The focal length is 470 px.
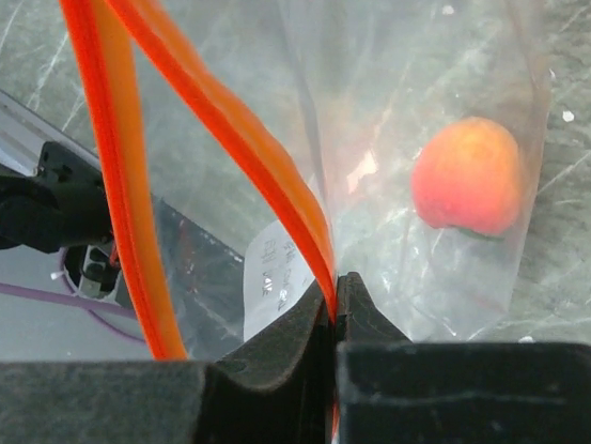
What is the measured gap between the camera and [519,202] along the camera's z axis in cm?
30.0

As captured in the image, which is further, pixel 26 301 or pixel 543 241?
pixel 26 301

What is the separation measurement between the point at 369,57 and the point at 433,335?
21.8 cm

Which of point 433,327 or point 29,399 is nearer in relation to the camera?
point 29,399

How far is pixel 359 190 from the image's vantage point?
0.364 metres

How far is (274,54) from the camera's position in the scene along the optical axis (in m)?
0.389

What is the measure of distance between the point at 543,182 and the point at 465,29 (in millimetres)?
119

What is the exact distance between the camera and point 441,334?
343 millimetres

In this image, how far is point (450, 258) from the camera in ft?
1.092

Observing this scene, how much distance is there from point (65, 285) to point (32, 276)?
6.5 centimetres

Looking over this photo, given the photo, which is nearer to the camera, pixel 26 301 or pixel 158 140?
pixel 158 140

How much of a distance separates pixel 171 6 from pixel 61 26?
15.1cm

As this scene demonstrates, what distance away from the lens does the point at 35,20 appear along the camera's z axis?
531 millimetres

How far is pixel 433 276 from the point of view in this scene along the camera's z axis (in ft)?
1.119

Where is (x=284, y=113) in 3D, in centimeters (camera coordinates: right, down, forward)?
(-0.8, -8.9, 39.0)

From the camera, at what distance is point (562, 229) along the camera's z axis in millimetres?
291

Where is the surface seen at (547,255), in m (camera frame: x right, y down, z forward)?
(0.173, 0.023, 0.298)
